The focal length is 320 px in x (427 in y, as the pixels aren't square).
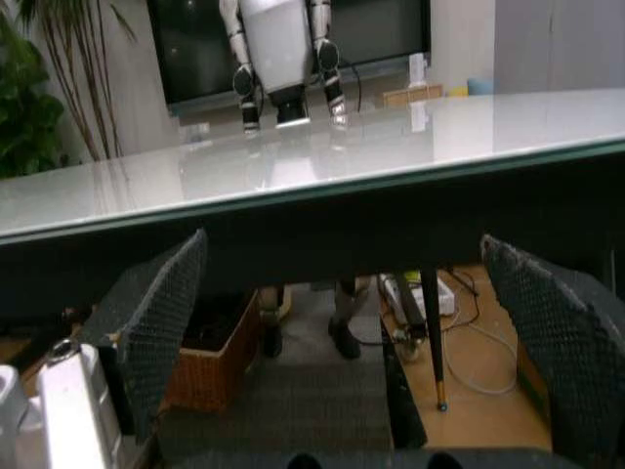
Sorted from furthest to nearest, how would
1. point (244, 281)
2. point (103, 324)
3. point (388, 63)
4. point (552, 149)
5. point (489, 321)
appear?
point (388, 63) → point (489, 321) → point (244, 281) → point (552, 149) → point (103, 324)

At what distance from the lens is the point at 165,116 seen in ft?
8.10

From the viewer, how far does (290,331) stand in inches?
52.71

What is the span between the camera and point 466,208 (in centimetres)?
16.6

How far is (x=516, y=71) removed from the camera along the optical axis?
1.30 meters

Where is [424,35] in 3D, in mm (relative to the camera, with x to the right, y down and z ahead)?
(742, -976, 2052)

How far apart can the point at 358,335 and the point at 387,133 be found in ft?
3.39

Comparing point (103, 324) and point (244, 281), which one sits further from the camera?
point (244, 281)

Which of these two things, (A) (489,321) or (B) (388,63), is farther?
(B) (388,63)

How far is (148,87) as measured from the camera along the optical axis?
2427mm

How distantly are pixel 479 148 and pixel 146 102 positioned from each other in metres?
2.77

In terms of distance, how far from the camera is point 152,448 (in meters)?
1.07

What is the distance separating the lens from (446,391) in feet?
3.65

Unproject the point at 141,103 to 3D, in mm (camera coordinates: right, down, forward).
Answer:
(-1338, -778, 2465)

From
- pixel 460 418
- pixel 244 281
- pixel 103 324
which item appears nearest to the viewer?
pixel 103 324

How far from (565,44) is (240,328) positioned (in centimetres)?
130.1

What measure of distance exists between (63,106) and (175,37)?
0.95 meters

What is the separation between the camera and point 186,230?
186 mm

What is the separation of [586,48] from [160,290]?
4.242ft

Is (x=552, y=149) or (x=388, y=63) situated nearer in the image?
(x=552, y=149)

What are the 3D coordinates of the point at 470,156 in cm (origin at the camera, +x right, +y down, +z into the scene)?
(8.1, -3.0, 16.0)

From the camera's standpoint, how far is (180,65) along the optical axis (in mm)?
2257

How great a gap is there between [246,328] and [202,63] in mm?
1676
